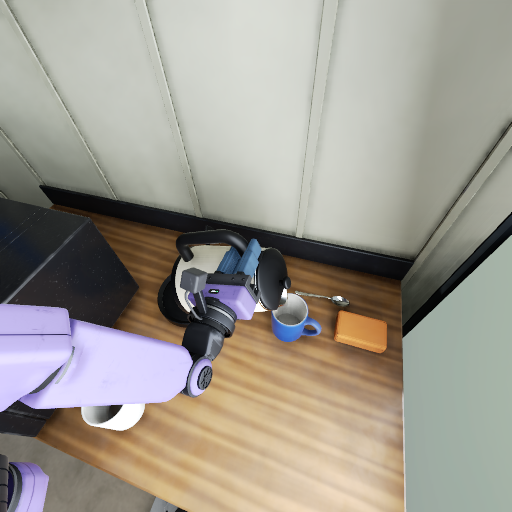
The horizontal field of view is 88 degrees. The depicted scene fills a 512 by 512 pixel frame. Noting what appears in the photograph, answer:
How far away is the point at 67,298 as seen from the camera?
0.504 m

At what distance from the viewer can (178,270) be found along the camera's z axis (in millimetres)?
533

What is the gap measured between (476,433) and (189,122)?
0.842 meters

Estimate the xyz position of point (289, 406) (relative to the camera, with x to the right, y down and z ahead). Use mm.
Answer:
(68, 306, 536)

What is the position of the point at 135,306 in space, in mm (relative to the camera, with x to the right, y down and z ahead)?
(-317, 133, 693)

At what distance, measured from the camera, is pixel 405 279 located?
2.337 feet

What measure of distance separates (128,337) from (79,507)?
4.778 feet

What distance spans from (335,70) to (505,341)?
22.16 inches

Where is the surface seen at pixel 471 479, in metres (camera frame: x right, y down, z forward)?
(0.400, 0.415, 0.490)

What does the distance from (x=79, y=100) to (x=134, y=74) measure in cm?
18.8

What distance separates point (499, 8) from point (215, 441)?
77.5cm

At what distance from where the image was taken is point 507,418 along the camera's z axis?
1.450 ft

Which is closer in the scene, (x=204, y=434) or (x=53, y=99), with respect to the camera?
(x=204, y=434)

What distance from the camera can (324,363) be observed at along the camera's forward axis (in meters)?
0.586

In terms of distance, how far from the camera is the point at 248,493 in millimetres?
456

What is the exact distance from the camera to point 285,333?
22.65 inches

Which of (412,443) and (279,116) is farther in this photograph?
(412,443)

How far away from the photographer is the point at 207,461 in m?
0.486

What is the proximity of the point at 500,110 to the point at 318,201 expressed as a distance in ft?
1.064

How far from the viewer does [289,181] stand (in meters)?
0.598

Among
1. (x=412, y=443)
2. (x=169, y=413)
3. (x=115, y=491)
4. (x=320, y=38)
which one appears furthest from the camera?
(x=115, y=491)

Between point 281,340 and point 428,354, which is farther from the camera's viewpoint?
point 428,354

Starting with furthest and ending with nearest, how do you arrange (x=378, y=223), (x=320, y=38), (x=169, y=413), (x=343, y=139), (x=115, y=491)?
(x=115, y=491) > (x=378, y=223) > (x=169, y=413) > (x=343, y=139) > (x=320, y=38)
